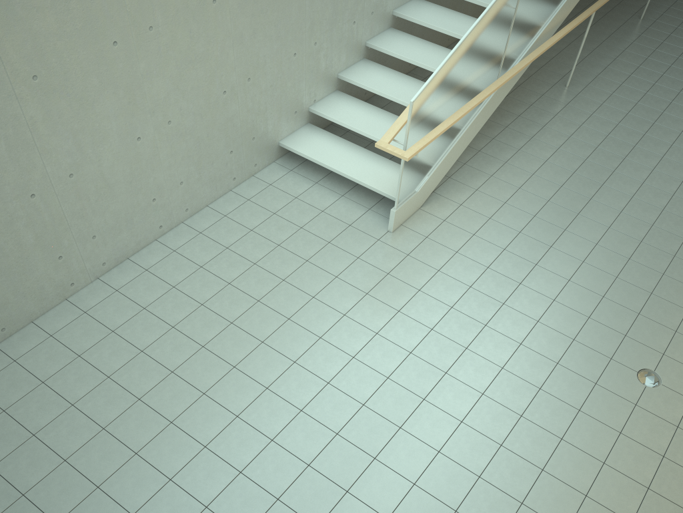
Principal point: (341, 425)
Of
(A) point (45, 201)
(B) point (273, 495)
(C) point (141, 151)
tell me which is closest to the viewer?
(B) point (273, 495)

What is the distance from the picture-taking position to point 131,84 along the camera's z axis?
4.05 m

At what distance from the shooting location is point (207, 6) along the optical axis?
13.9 feet

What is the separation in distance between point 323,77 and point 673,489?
5.02 metres

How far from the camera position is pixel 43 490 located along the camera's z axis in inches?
143

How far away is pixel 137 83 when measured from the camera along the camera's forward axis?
4087mm

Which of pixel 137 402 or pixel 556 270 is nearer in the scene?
pixel 137 402

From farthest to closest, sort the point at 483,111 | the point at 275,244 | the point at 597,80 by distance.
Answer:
the point at 597,80 → the point at 483,111 → the point at 275,244

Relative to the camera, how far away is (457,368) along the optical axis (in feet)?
14.4

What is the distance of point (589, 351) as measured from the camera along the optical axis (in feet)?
15.0

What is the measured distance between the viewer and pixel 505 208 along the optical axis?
5564 mm

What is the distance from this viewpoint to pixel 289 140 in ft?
18.8

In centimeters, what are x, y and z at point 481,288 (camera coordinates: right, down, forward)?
(121, -119, 491)

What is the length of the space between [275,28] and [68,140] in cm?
219

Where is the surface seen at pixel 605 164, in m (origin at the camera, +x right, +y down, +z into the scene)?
(2.84, -2.81, 6.10)

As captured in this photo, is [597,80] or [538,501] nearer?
[538,501]

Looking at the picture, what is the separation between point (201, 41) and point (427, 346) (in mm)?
2909

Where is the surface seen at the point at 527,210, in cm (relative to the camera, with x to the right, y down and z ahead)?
(183, -212, 557)

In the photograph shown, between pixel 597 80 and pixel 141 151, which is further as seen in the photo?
pixel 597 80

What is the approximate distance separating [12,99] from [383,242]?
2960 mm

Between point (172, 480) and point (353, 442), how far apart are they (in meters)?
1.24

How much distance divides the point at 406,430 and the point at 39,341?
2.86 meters

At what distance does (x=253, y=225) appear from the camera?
521 cm
